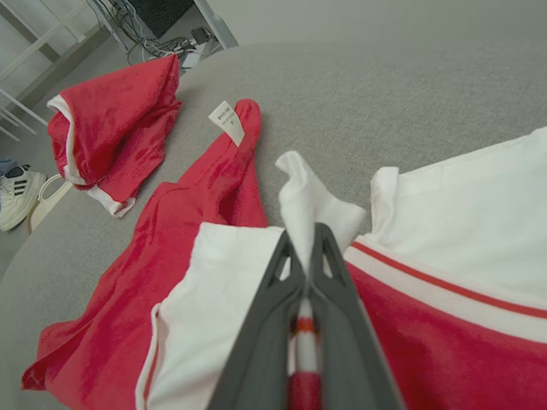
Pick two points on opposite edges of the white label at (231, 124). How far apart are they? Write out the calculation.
Real span ≈ 3.2 cm
Opposite edges: (216, 109), (243, 135)
Span in the image = √((243 - 216)² + (135 - 109)²) = 37 px
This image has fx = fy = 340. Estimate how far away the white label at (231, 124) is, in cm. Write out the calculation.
Depth = focal length · real span / span in the image = 340 · 3.2 / 37 = 29.4 cm
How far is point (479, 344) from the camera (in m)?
0.143
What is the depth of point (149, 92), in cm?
37.8
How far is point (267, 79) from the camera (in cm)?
40.4
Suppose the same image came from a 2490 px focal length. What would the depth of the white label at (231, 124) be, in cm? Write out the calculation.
Depth = focal length · real span / span in the image = 2490 · 3.2 / 37 = 215.4 cm
